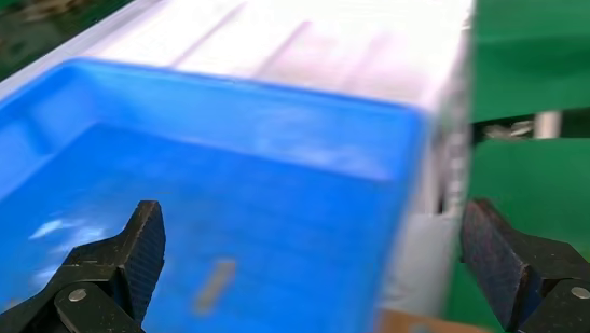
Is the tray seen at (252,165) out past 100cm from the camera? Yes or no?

No

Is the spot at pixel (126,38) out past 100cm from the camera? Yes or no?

No

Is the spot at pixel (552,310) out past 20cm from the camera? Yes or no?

No

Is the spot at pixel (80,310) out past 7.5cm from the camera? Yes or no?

Yes

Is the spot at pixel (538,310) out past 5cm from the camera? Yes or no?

Yes

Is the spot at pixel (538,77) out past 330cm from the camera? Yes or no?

No

